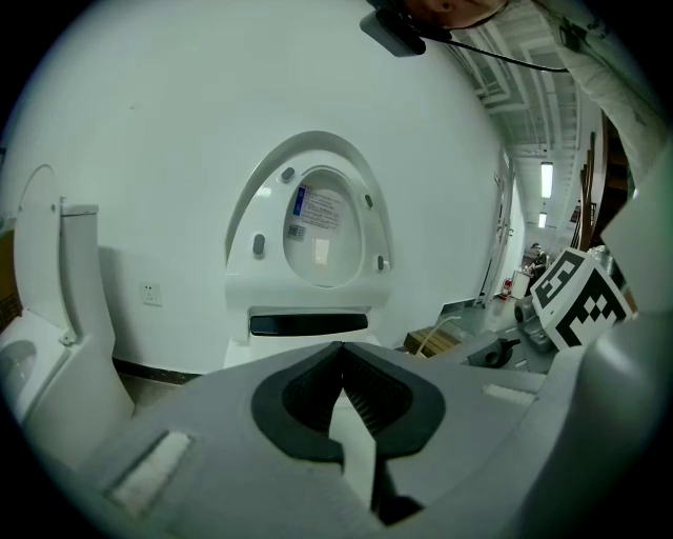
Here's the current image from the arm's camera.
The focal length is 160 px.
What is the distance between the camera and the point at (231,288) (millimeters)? 252 millimeters from the camera.
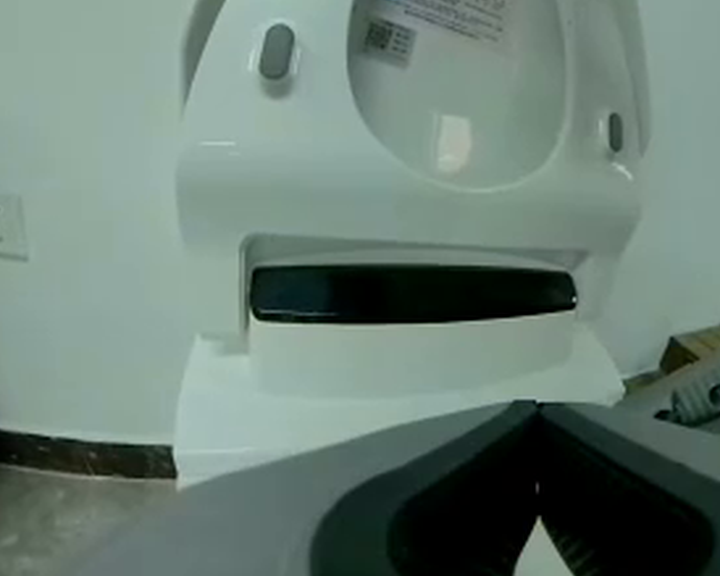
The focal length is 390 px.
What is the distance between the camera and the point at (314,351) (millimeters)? 319 millimeters from the camera.
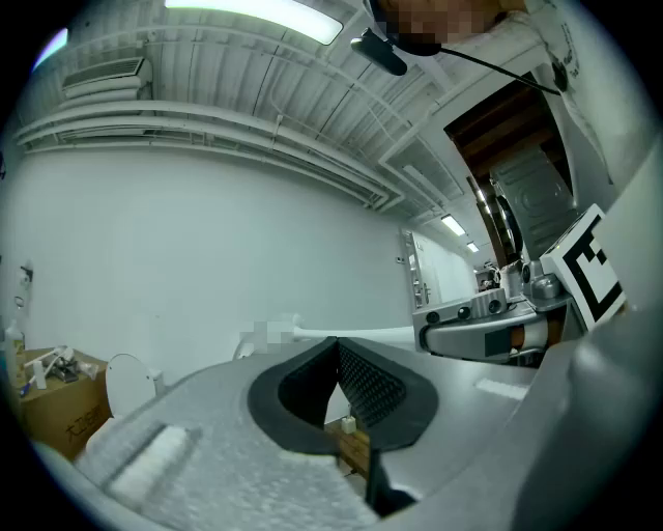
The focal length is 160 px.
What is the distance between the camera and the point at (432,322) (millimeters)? 129 millimeters from the camera.
